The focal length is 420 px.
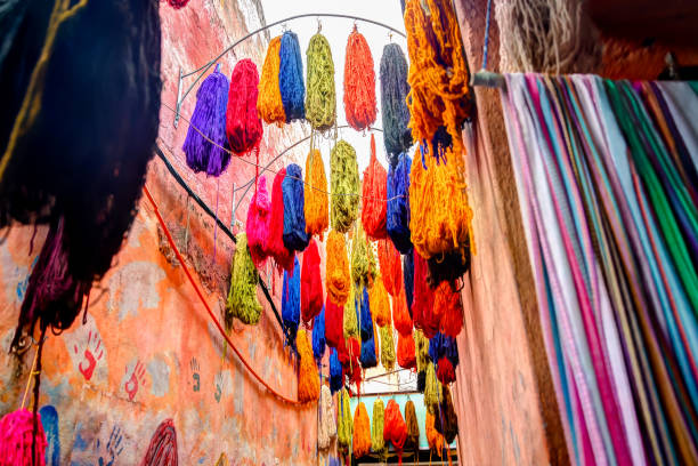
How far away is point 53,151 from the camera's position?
1.19 meters

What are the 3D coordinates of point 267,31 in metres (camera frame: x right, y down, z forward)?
(-1.16, -2.87, 6.06)

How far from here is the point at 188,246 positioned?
129 inches

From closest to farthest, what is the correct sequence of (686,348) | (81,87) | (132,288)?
1. (686,348)
2. (81,87)
3. (132,288)

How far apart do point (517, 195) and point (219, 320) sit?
10.2 ft

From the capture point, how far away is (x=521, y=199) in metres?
0.87

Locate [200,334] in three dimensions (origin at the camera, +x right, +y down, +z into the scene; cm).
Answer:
(-115, 78, 329)

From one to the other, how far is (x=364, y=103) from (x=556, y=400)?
2.34 metres

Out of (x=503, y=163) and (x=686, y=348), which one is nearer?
(x=686, y=348)

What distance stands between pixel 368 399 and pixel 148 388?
7538 millimetres

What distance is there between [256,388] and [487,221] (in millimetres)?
3744

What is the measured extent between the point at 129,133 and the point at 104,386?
1.50 m

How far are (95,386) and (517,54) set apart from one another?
232 cm

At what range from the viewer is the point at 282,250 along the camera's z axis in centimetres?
315

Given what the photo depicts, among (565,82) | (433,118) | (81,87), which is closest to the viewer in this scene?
(565,82)

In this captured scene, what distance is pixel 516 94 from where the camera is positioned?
36.6 inches

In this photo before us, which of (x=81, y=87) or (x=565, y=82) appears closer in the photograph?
(x=565, y=82)

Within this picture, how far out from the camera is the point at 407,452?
8.84m

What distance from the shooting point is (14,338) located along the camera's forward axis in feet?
5.37

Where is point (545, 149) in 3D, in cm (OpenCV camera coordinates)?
(41, -17, 88)

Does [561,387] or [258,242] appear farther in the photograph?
[258,242]

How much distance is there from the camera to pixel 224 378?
3.60 meters

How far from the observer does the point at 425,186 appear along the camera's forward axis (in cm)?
187
